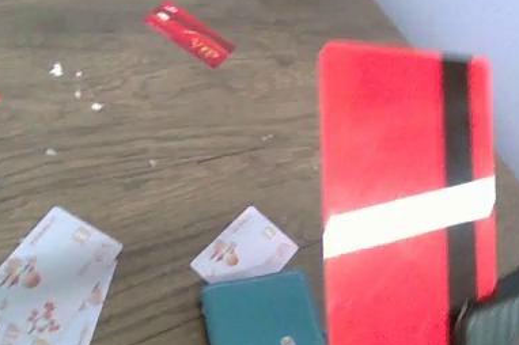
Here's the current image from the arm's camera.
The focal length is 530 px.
- Making a two-panel strip of the red VIP card at (169,18) and the white VIP card at (36,292) arranged as they are in the photo, which panel goes on the left, the red VIP card at (169,18) or the white VIP card at (36,292)?
[A] the white VIP card
[B] the red VIP card
- A
- If the white VIP card at (36,292) were pushed directly toward the centre of the photo, which way would it move in the image, right or left?
[A] right
[B] left
- A
- Does reaching the red VIP card at (169,18) with the camera take a longer move than reaching the white VIP card at (36,292)?
[A] yes
[B] no
- A
- Reading the photo row by row from the top, which of the white VIP card at (36,292) or the red VIP card at (169,18) would you reach first?
[A] the red VIP card
[B] the white VIP card
- A
